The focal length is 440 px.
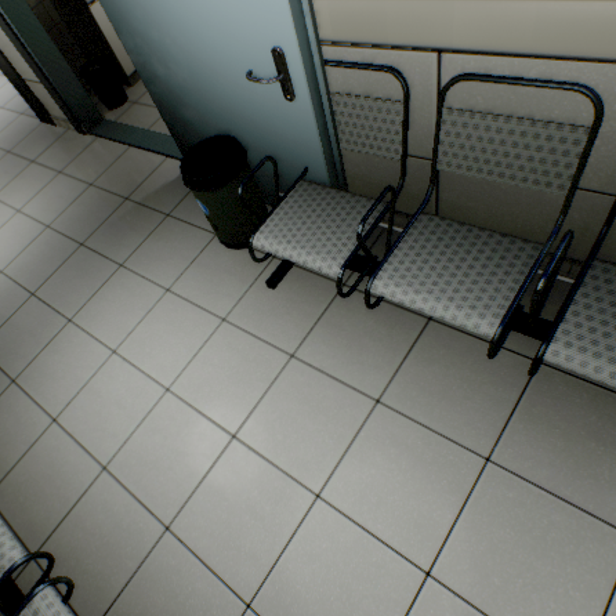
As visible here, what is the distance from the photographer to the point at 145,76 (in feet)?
8.87

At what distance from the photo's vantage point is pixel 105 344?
8.58 feet

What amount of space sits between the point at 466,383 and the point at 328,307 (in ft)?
2.60

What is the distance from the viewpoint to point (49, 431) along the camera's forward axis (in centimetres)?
235

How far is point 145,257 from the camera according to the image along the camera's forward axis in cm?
297

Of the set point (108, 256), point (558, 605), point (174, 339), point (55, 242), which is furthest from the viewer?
point (55, 242)

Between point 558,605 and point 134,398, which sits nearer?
point 558,605

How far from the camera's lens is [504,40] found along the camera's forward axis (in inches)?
60.4

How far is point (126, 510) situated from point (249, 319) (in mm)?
1146

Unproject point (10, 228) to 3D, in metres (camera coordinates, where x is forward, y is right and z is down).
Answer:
(3.58, -2.50, -0.66)

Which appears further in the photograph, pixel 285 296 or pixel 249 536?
pixel 285 296

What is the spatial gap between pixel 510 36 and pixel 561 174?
0.49 m

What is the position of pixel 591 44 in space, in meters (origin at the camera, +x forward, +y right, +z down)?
(1.42, 0.83, -0.77)

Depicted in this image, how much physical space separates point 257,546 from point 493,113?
1970 mm

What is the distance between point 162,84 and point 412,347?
6.88ft

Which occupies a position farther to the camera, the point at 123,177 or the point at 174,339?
the point at 123,177

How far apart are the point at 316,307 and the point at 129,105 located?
10.5 ft

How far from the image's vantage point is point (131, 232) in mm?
3162

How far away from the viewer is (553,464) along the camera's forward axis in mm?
1746

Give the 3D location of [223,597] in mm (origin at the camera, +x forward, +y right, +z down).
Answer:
(1705, -347, 1178)

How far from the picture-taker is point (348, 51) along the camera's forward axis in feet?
6.38

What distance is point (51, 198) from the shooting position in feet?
12.1

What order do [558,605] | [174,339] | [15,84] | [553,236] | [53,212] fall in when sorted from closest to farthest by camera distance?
[558,605] → [553,236] → [174,339] → [53,212] → [15,84]
